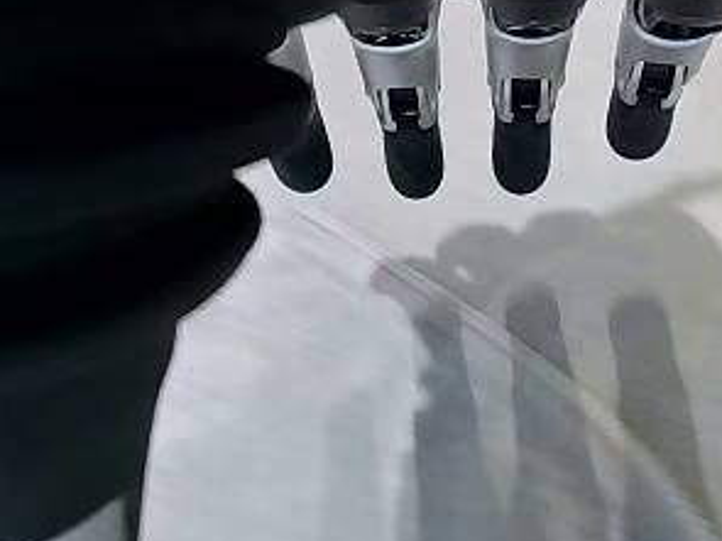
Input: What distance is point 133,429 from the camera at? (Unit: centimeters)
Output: About 6.9 centimeters
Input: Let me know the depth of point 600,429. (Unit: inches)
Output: About 6.5 inches
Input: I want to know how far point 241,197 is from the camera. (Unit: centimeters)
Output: About 6.9 centimeters
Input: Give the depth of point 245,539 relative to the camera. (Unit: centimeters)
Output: About 19.1 centimeters
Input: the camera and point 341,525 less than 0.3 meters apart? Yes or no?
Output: Yes
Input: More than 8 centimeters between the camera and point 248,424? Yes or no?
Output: Yes
